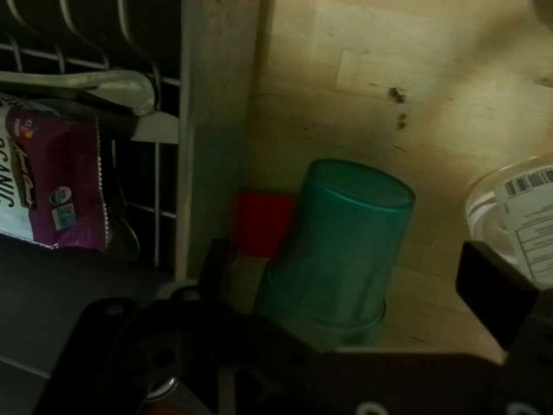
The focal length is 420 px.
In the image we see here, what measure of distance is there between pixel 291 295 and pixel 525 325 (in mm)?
171

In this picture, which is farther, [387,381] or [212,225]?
[212,225]

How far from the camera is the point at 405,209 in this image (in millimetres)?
234

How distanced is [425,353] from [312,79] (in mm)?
200

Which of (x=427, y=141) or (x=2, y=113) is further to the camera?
(x=427, y=141)

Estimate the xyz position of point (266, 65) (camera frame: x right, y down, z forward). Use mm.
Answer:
(-6, -89, 265)

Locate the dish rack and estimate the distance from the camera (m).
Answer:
[215,144], 0.185 m

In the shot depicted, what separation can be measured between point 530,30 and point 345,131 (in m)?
0.11

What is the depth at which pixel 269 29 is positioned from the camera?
255 mm

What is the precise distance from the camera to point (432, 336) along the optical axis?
333 millimetres

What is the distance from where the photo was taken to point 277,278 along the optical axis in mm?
269

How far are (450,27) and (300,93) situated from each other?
0.09 metres

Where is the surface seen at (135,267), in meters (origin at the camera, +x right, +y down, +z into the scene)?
(-0.094, 0.040, 0.279)

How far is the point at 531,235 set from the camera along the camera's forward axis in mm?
177

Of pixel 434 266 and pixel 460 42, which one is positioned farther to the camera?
pixel 434 266

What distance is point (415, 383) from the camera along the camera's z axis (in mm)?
87

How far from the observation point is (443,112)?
0.25 m

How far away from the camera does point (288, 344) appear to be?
8.9cm
